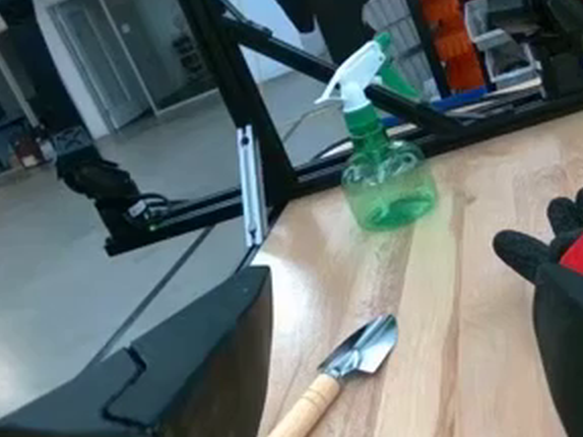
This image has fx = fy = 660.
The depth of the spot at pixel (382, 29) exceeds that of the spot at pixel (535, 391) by 2.552 m.
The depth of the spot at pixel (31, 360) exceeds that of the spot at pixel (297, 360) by 2.333 m.
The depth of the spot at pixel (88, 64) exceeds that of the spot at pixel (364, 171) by 4.369 m.
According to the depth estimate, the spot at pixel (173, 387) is 0.067 m from the camera.
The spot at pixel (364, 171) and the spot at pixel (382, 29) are 2.445 m apart.
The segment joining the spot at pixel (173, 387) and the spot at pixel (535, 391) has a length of 0.330 m.
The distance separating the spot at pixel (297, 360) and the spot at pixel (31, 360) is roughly 2.612 m.
